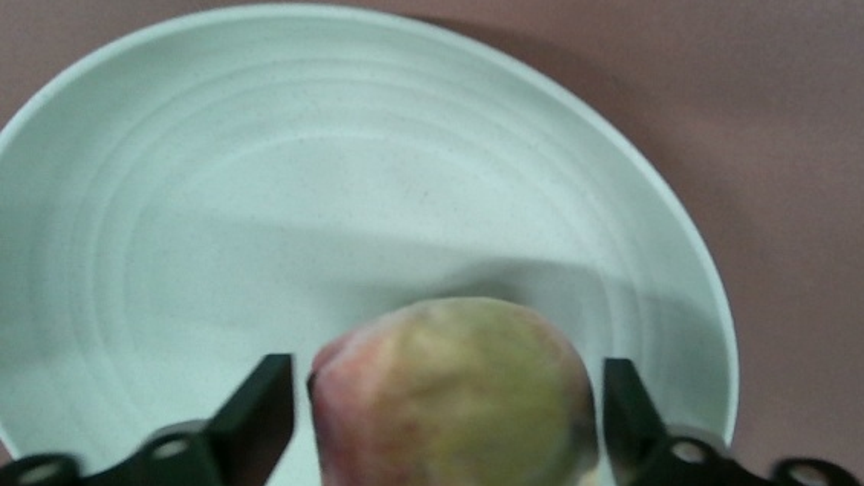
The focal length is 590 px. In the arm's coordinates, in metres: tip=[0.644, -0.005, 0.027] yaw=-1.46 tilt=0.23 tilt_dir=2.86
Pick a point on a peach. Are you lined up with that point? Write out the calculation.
Peach: at (454, 411)
Where the gripper would land: (454, 376)
Offset right in the image ≈ 0.004 m
Offset up in the image ≈ 0.012 m (measured parallel to the ground, though from here the point appears below the landing spot)
Image right, in the arm's axes = (cos(yaw), sin(yaw)) = (cos(-1.46), sin(-1.46)) = (0.111, -0.994)
Image up, in the arm's axes = (-sin(yaw), cos(yaw)) = (0.994, 0.111)
Move = offset right × image right + offset up × image up = 0.004 × (0.111, -0.994) + 0.012 × (0.994, 0.111) = (0.012, -0.003) m
Goal = tip + move = (0.644, -0.005) + (0.012, -0.003) = (0.656, -0.008) m
Distance to move = √(0.012² + (-0.003)²) = 0.012 m
Lined up (within 0.02 m)? 0.012 < 0.02, so yes
